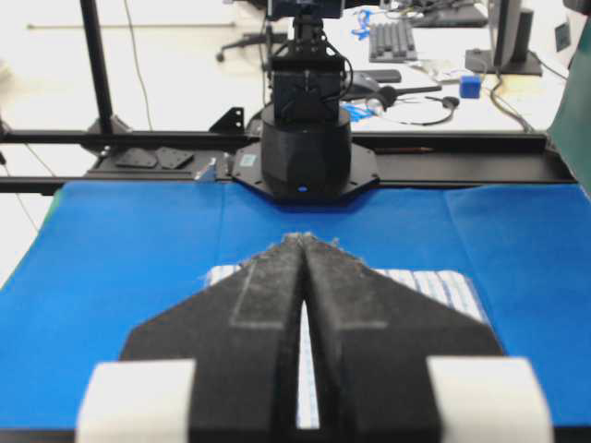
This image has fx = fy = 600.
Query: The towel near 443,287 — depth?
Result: Roughly 21.9in
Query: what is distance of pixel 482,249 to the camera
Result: Roughly 24.1in
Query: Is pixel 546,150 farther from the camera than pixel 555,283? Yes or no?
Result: Yes
